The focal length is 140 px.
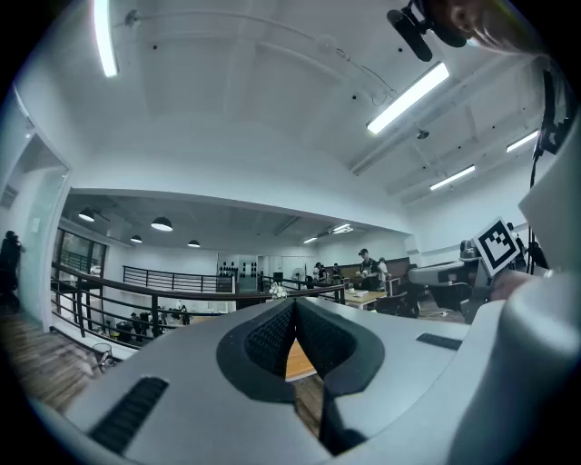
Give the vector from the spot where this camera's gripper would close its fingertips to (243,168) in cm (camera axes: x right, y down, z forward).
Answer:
(-67.9, -94.3, 168.5)

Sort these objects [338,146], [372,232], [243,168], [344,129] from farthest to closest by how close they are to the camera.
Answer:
[372,232], [338,146], [344,129], [243,168]

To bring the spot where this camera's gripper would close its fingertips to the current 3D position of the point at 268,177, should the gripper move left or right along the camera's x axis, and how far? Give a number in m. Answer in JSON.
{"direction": "left", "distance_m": 0.340}

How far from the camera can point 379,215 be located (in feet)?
9.39

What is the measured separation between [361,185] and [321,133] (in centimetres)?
147.1

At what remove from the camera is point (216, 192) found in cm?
155.0

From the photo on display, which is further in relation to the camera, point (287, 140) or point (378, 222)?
point (378, 222)

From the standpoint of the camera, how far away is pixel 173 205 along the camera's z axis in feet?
13.37

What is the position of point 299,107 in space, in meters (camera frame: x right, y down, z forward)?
(0.134, -2.032, 1.803)

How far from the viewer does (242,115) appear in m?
1.87

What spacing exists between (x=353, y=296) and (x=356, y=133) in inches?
120.03

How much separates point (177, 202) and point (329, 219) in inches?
196.70

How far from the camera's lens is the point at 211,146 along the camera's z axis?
1.67 meters

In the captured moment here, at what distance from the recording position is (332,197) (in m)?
2.35

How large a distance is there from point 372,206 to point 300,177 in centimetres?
186.9

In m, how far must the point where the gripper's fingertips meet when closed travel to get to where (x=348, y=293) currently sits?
2.73

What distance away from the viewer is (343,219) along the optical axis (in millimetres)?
2322

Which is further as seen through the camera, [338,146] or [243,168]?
[338,146]

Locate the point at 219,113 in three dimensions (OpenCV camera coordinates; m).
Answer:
(-1.220, -2.009, 1.741)

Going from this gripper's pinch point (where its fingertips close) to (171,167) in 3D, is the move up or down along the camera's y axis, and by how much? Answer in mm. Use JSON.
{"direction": "up", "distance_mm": 890}

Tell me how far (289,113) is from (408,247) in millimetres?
4900

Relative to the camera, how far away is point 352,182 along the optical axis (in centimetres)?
277.5

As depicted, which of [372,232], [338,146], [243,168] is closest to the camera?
[243,168]

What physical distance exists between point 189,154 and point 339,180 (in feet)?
8.67

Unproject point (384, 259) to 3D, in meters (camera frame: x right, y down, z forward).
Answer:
(3.496, 1.064, 4.502)

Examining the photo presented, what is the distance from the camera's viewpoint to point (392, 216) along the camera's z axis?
316.8cm
